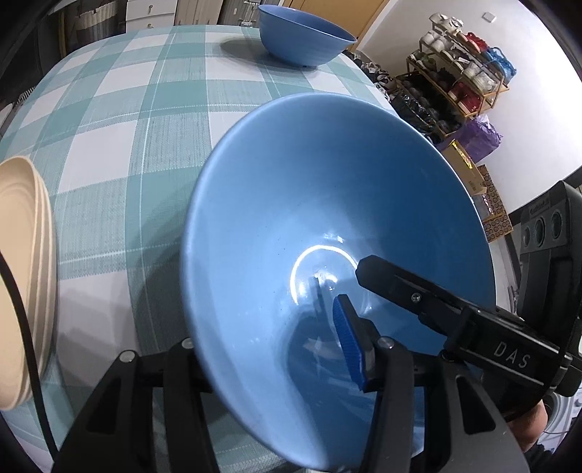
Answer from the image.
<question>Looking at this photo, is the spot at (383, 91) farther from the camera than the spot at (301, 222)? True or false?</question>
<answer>True.</answer>
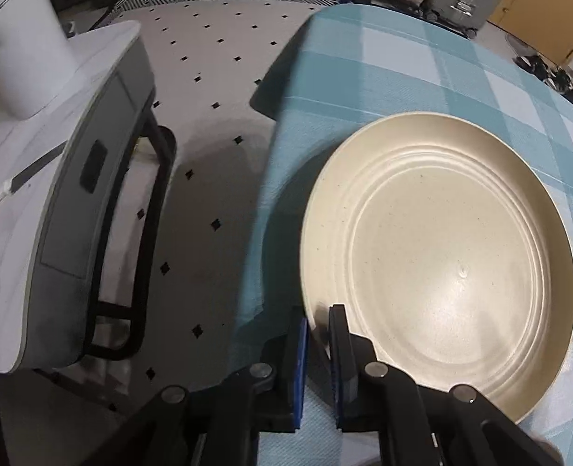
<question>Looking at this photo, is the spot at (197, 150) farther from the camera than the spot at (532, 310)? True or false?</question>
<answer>True.</answer>
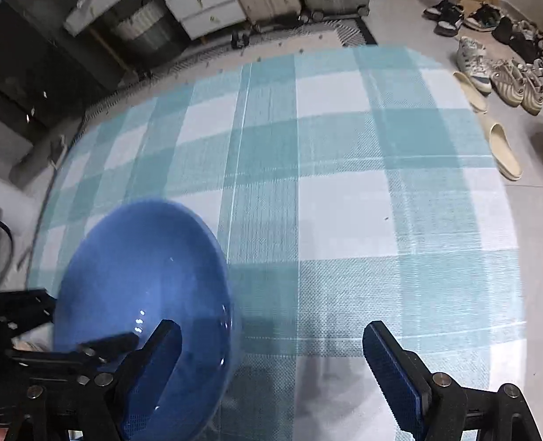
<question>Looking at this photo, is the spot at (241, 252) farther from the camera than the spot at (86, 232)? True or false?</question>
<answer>False.</answer>
